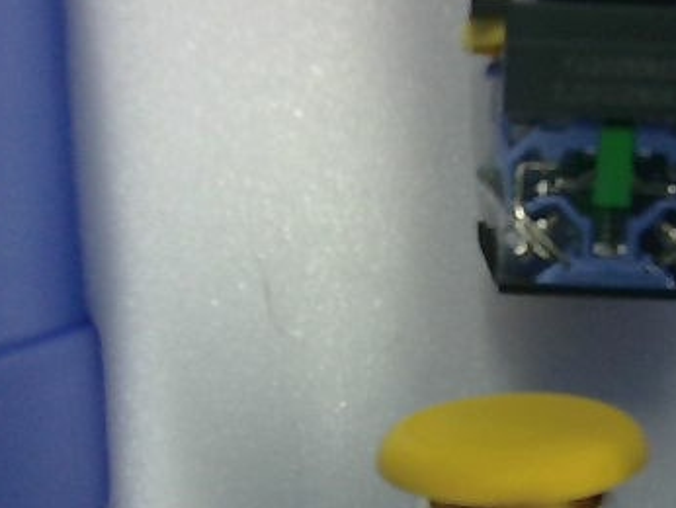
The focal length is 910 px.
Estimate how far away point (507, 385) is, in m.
0.163
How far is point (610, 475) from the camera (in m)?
0.131
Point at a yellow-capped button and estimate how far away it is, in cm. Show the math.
Location: (512, 450)
Edge pixels: (377, 459), (644, 441)
Span in the image = √((644 − 377)² + (459 − 441)²) = 268 px
True span ≈ 4.1 cm
Distance from the camera = focal length × true span ÷ span in the image = 910 × 4.1 ÷ 268 = 13.9 cm
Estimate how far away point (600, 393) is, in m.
0.163
